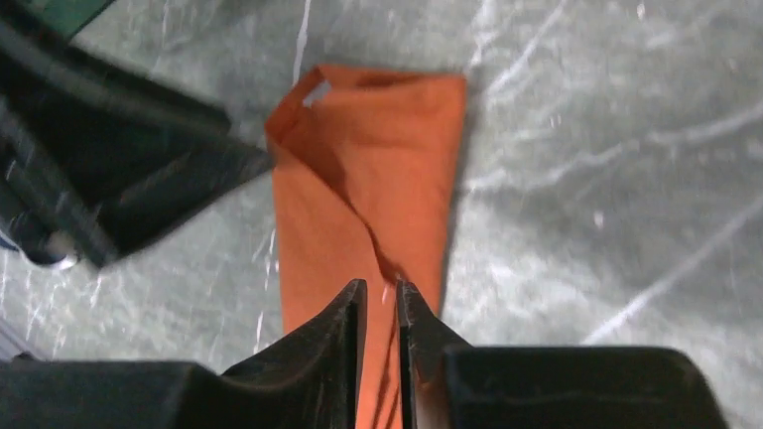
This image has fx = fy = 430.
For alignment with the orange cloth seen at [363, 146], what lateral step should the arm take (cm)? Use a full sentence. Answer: Lining my fingers up with the orange cloth seen at [363, 146] takes a sideways move of 1.1 cm to the left.
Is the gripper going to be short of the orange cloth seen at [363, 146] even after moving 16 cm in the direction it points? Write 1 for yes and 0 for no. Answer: 0
